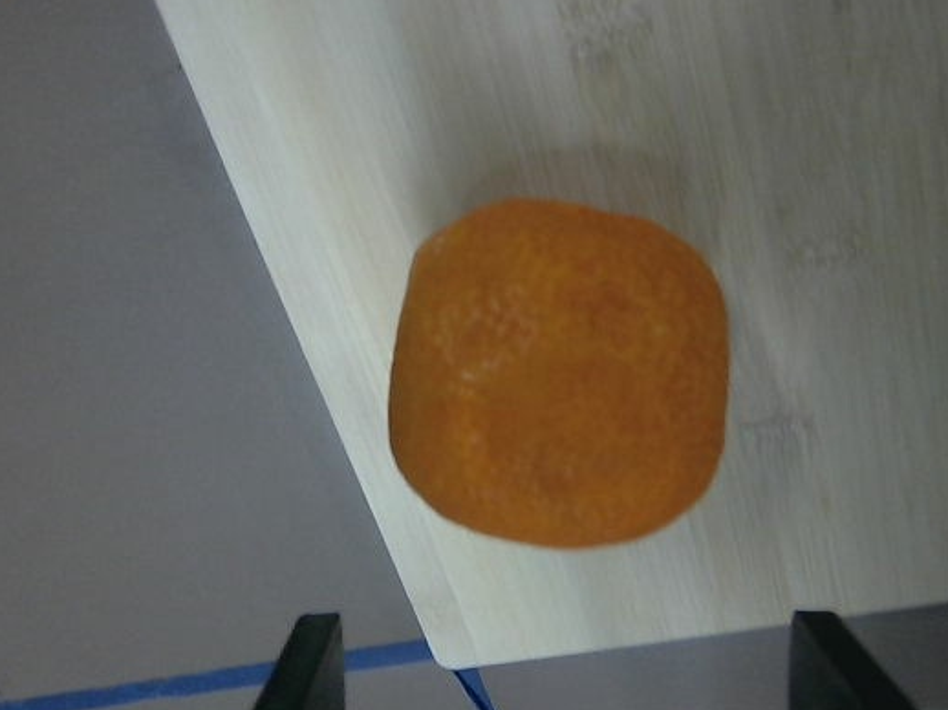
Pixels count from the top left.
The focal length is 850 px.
I need to move sideways to line up with the orange @ (x=559, y=377), and the move is 1 millimetre to the left.
The gripper's vertical error to the orange @ (x=559, y=377), expressed in its own frame, is 52 millimetres up.
